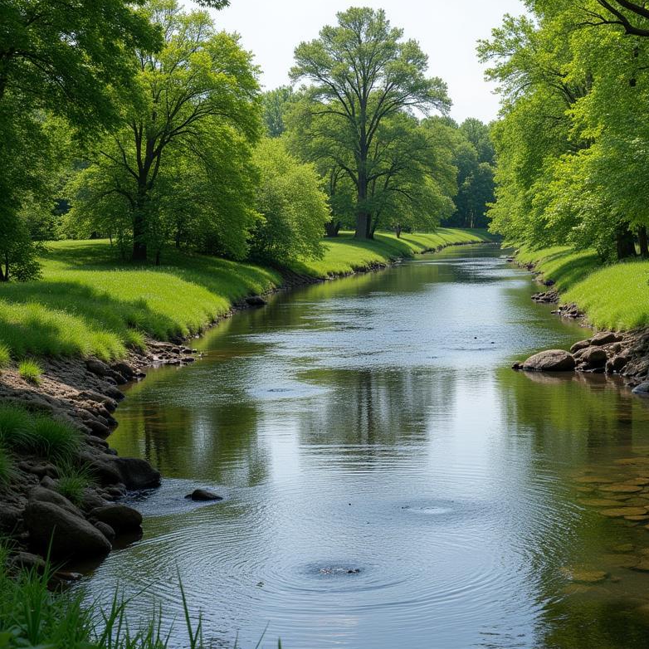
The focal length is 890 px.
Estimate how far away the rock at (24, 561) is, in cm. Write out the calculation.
Opposite edges: (7, 558), (45, 566)
Real span ≈ 32.0 cm
Apparent span = sqrt((45 - 7)^2 + (566 - 558)^2) = 39 px
Depth = focal length * real span / apparent span = 890 * 32.0 / 39 = 730.3 cm
